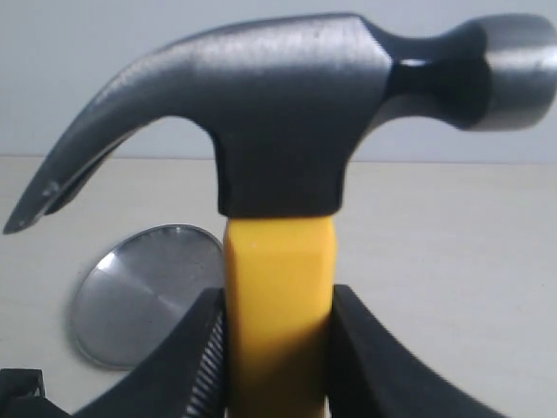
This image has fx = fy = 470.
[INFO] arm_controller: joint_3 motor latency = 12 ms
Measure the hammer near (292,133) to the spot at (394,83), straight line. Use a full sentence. The hammer near (292,133) and the spot at (394,83) sit about 2.0 centimetres from each other.
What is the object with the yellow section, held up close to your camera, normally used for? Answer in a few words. Driving and pulling nails
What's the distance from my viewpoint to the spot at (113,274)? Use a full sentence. The distance between the lens and the spot at (113,274) is 64.3 centimetres.
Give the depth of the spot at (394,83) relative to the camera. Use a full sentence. The distance from the camera to the spot at (394,83) comes out to 8.4 centimetres.
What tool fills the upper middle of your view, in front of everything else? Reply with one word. Hammer
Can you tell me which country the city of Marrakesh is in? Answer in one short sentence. Marrakesh is in Morocco.
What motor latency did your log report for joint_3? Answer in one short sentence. The reported motor latency for joint_3 was 12 ms.
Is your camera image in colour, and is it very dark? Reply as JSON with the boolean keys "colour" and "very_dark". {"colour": true, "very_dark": false}
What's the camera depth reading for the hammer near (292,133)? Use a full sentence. From the lens, the hammer near (292,133) is about 8.5 centimetres away.
